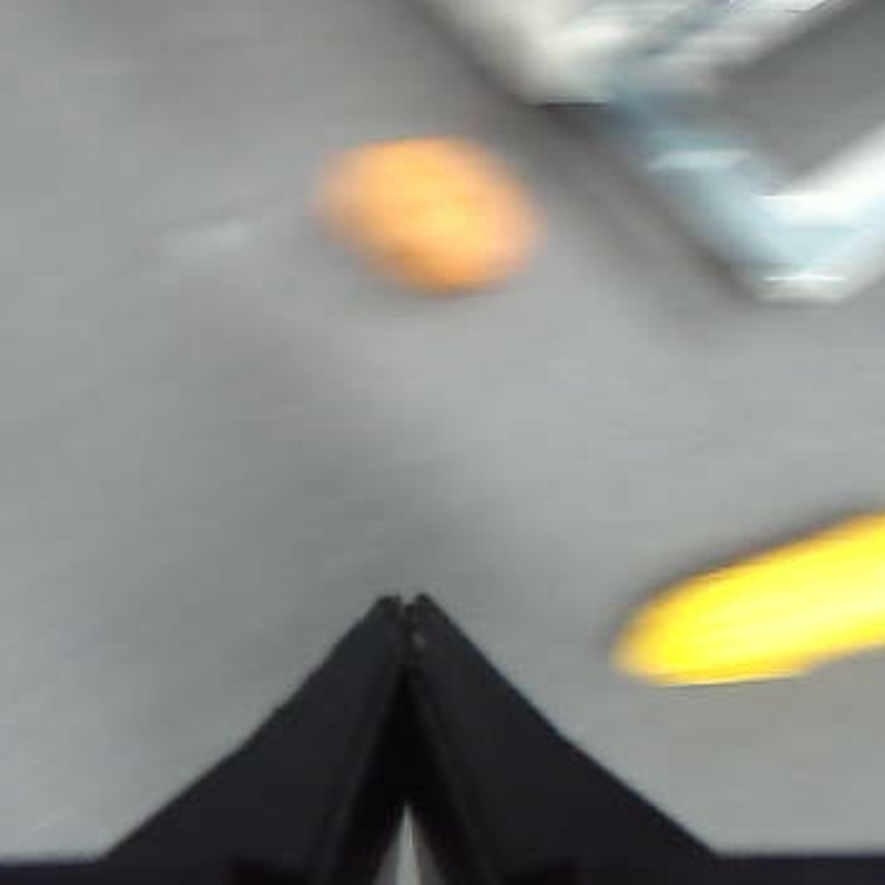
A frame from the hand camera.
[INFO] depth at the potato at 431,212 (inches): 20.8
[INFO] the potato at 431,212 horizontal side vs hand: right
